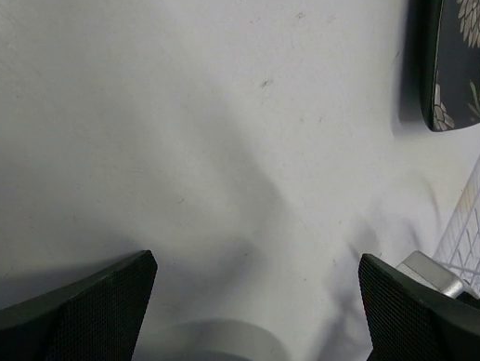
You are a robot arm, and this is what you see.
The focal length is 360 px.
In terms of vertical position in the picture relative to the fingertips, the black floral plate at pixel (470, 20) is further up.
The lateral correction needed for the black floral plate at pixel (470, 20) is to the right.
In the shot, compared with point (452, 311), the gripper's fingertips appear higher.
